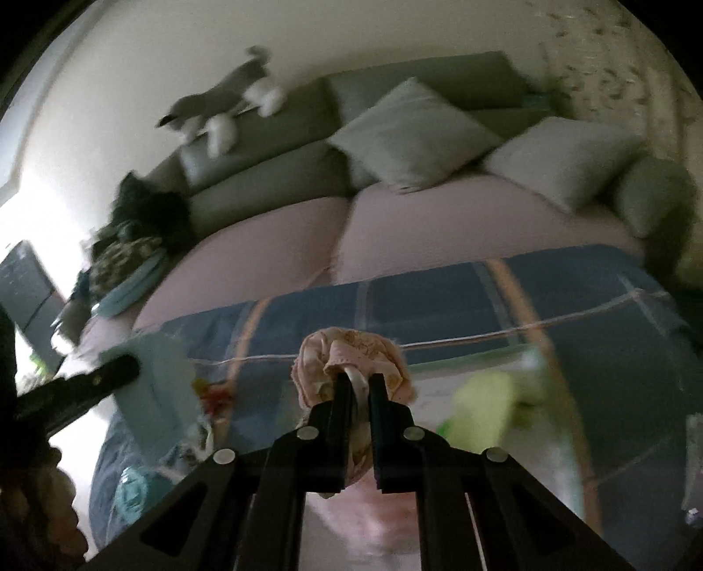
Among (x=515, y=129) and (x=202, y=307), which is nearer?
(x=202, y=307)

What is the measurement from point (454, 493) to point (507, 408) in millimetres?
183

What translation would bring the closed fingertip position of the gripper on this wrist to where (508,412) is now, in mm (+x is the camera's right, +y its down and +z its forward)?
(129, 51, 65)

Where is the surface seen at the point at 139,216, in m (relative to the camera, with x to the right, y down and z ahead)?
(-0.995, -0.429, 0.888)

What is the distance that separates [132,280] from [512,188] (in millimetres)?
1298

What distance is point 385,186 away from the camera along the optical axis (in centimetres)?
80.3

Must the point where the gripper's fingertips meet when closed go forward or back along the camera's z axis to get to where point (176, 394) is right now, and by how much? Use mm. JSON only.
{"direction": "forward", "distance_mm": 22}

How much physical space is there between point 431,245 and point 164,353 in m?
0.47

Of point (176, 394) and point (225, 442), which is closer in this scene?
point (176, 394)

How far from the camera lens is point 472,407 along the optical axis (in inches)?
8.87

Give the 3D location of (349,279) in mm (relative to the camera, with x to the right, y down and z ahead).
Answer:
(-12, -59, 525)

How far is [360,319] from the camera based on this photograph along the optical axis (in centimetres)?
39.6

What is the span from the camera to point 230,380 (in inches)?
14.91

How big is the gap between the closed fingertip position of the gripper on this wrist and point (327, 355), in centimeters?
2.1

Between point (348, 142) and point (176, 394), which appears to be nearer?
point (176, 394)

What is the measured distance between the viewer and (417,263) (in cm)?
48.1

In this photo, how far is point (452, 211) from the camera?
0.56 m

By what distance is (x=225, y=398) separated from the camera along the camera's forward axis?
13.54 inches

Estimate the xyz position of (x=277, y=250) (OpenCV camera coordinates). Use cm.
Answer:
(-20.4, -15.3, 66.6)

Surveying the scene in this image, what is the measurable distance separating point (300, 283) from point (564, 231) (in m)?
0.57

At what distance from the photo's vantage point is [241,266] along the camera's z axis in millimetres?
660

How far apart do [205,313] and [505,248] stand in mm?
636

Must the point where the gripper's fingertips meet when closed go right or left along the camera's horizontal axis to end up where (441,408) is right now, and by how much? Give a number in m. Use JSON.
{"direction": "right", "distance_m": 0.090}

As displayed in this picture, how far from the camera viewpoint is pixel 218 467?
61mm

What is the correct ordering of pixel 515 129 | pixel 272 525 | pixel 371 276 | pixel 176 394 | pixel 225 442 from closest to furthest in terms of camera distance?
pixel 272 525 → pixel 176 394 → pixel 225 442 → pixel 371 276 → pixel 515 129

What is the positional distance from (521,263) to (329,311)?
1.078ft

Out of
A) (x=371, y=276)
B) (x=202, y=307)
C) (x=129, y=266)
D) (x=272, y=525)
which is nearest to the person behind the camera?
(x=272, y=525)
